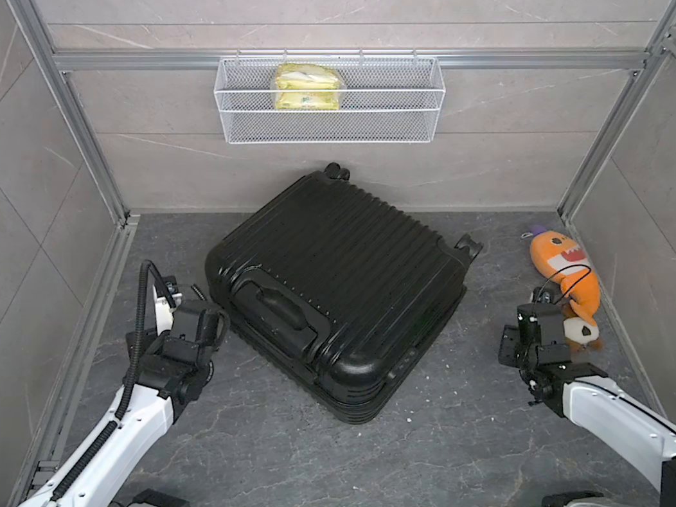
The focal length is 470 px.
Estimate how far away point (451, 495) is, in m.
0.806
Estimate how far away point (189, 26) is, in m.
0.899
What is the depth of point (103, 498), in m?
0.465
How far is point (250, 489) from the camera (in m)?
0.809
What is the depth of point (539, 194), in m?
1.241
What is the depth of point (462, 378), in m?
0.940
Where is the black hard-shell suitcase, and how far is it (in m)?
(331, 284), 0.808 m
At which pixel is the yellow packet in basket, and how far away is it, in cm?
(299, 85), 89.5 cm
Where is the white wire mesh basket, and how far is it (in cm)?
(286, 100), 88.1 cm
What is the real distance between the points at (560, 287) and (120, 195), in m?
1.091
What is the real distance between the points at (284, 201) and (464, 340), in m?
0.481
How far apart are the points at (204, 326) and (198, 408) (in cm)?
33.3
